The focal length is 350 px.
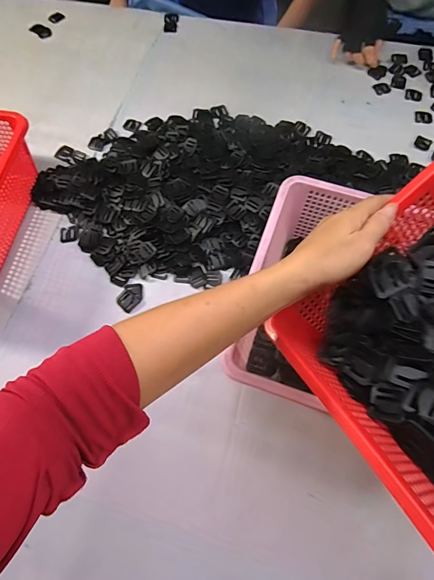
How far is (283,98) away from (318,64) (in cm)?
13.5

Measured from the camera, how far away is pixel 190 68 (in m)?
0.787

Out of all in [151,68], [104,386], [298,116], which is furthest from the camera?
[151,68]

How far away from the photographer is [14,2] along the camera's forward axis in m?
0.866

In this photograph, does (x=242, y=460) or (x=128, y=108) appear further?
(x=128, y=108)

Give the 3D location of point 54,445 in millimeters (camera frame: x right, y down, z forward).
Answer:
(-97, 93, 208)

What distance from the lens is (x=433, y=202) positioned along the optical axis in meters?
0.335

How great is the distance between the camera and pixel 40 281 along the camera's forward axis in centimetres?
58.7

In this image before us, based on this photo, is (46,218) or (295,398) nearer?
(295,398)

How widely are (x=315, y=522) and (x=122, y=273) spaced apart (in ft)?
1.510

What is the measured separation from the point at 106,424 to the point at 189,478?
0.294 meters

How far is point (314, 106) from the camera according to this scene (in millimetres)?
737

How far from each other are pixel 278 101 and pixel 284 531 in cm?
78.1

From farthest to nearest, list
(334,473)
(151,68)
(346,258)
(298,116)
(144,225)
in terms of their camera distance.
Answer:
1. (151,68)
2. (298,116)
3. (144,225)
4. (334,473)
5. (346,258)

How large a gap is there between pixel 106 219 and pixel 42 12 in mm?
674

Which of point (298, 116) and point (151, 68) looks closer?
point (298, 116)

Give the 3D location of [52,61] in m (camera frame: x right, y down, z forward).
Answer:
(-0.396, -0.549, 0.832)

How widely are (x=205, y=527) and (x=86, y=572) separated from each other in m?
0.157

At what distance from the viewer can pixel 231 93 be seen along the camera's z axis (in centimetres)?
75.8

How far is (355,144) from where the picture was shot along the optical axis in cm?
69.0

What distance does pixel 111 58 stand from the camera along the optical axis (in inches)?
31.68

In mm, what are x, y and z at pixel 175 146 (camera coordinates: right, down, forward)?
(-79, -274, 661)

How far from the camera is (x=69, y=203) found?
0.631m
